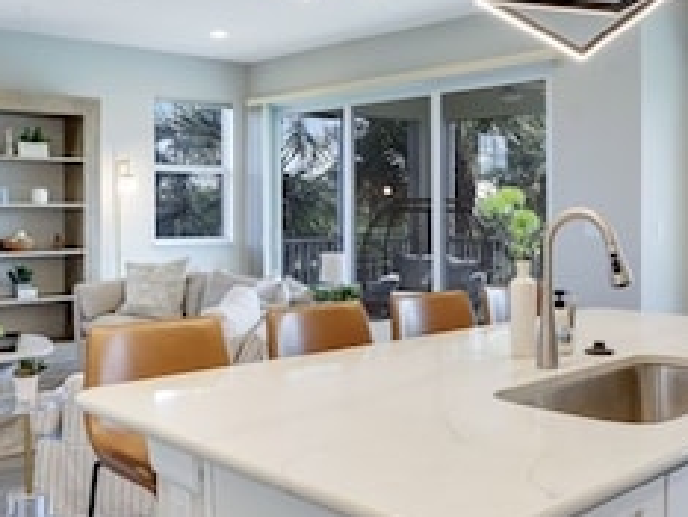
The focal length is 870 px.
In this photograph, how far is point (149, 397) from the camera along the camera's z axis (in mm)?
1918

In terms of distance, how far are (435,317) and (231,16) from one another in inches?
174

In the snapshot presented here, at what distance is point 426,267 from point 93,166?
3.04 meters

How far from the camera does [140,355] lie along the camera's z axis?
230 cm

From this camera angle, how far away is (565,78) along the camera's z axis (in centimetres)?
609

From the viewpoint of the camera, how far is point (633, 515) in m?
1.39

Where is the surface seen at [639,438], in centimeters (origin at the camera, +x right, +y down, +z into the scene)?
(53, 32, 152)

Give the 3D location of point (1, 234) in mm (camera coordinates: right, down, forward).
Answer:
(-2926, -222, 7677)

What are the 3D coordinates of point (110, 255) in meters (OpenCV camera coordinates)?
(-2.11, -0.05, 8.12)

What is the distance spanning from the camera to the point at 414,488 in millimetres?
1283

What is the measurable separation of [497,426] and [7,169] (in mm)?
6946

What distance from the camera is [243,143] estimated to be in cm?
907

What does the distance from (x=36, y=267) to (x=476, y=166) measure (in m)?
3.99

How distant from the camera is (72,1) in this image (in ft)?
21.1

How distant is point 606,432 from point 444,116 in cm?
594

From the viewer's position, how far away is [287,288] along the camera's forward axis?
6.33 meters

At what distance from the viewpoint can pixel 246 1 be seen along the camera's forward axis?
6425 mm

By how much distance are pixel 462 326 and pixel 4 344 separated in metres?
3.16
